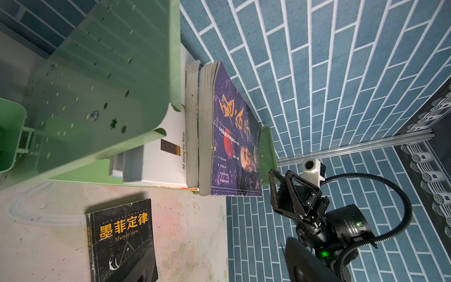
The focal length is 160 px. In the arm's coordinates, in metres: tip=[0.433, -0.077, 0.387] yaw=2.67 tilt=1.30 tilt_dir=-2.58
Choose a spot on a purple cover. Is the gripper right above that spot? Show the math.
Purple cover: pixel (237, 128)
Spot straight below the gripper: (7, 249)
Error right in the picture ≈ 0.091 m
Error up in the picture ≈ 0.149 m
Picture right, in the arm's axes = (cos(yaw), sin(yaw)) = (cos(2.67), sin(2.67)) = (-0.891, 0.454)
Picture up, in the arm's axes = (-sin(yaw), cos(yaw)) = (-0.454, -0.891)
Move = error right · picture right + error up · picture up = 0.091 · (-0.891, 0.454) + 0.149 · (-0.454, -0.891) = (-0.149, -0.091) m
Target = tip + move = (0.433, -0.077) + (-0.149, -0.091) = (0.284, -0.168) m
Length of the move = √((-0.149)² + (-0.091)²) = 0.175 m
Lined up (within 0.02 m)? 0.175 ≥ 0.02, so no
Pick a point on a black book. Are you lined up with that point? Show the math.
Black book: pixel (119, 226)
Spot straight below the gripper: (7, 249)
Error right in the picture ≈ 0.161 m
Error up in the picture ≈ 0.044 m
Picture right, in the arm's axes = (cos(yaw), sin(yaw)) = (cos(2.67), sin(2.67)) = (-0.891, 0.454)
Picture up, in the arm's axes = (-sin(yaw), cos(yaw)) = (-0.454, -0.891)
Move = error right · picture right + error up · picture up = 0.161 · (-0.891, 0.454) + 0.044 · (-0.454, -0.891) = (-0.163, 0.034) m
Target = tip + move = (0.433, -0.077) + (-0.163, 0.034) = (0.270, -0.043) m
Length of the move = √((-0.163)² + 0.034²) = 0.167 m
Lined up (within 0.02 m)? 0.167 ≥ 0.02, so no
